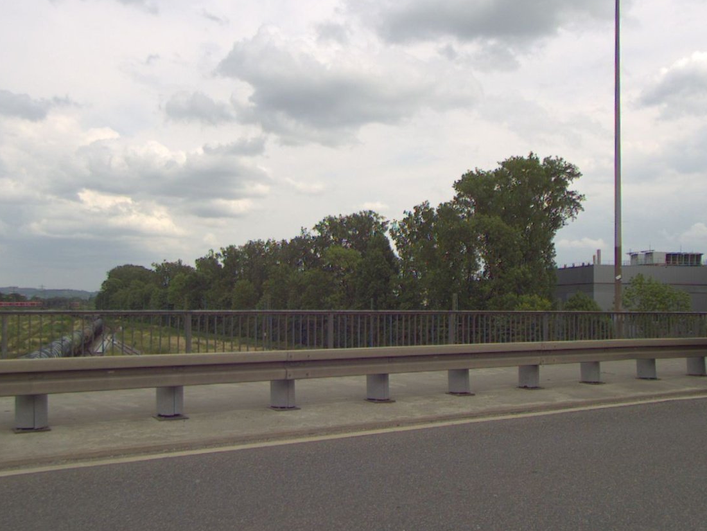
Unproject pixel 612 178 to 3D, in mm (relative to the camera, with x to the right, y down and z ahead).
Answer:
(5914, -1913, 15083)

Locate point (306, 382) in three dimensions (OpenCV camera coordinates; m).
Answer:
(-0.63, 1.49, 8.30)

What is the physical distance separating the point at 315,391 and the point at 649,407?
4132mm

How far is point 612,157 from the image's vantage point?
15.1 m

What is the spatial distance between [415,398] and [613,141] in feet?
33.3

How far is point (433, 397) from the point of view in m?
7.70

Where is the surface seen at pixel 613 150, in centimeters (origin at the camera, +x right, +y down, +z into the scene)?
(596, -253, 1516)

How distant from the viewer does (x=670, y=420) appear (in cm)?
723

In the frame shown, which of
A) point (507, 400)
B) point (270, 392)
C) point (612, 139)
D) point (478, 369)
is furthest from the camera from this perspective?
point (612, 139)

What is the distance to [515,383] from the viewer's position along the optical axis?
8.96 meters

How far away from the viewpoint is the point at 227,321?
973 centimetres

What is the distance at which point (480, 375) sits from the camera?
968 cm

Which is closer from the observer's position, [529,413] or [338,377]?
[529,413]

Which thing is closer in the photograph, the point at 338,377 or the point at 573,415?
the point at 573,415

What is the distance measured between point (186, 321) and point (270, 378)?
1.81 metres

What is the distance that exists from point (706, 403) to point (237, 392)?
6.13 meters

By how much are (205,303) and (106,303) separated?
1.47m

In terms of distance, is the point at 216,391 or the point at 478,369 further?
the point at 478,369

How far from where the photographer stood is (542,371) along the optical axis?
33.3 ft

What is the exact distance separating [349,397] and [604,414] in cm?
294

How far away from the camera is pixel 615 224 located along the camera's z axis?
593 inches

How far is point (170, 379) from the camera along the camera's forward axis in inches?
249

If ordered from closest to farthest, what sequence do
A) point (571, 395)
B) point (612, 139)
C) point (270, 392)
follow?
1. point (270, 392)
2. point (571, 395)
3. point (612, 139)
